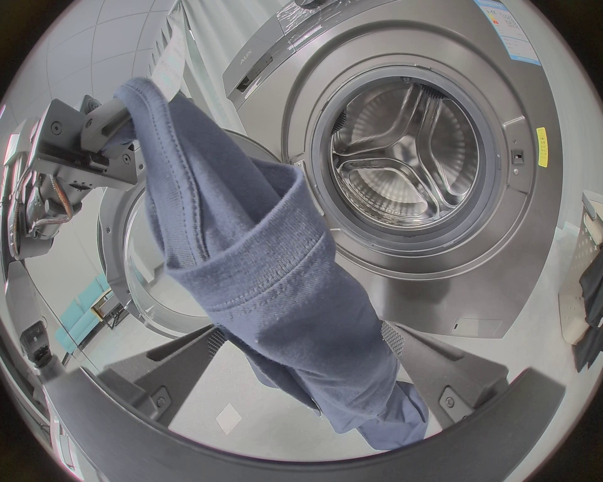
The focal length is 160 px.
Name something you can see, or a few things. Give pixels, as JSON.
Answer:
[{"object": "cloth", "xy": [269, 270]}]

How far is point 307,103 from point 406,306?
0.506 meters

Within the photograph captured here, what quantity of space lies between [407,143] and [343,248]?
1.231 feet

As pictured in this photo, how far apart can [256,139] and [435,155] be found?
1.637 feet

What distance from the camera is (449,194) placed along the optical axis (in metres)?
0.395

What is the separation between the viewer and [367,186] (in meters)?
0.560

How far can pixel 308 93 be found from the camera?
0.762 feet

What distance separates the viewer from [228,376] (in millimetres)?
476

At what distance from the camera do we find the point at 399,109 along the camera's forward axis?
351mm

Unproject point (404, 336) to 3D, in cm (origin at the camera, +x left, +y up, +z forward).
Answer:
(-5.7, -5.4, 7.4)

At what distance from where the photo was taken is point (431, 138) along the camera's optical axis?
0.341 metres

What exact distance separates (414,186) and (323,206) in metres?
0.345

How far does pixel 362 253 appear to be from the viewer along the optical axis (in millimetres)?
371

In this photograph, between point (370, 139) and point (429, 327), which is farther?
point (370, 139)

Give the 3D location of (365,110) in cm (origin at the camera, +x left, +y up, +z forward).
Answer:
(-20.3, 42.3, 42.2)

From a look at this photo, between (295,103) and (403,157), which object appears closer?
(295,103)

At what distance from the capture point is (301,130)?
28.5 cm
